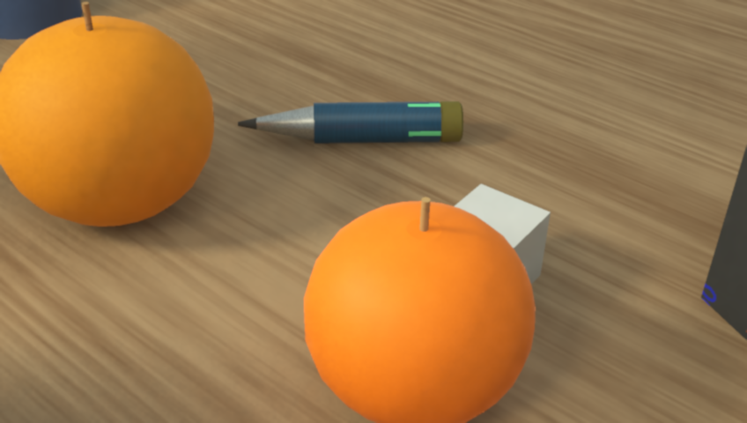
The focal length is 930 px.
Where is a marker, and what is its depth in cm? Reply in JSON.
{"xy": [367, 122], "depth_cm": 40.9}
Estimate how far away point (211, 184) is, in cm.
39.2
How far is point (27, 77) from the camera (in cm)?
32.3
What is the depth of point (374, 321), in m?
0.25
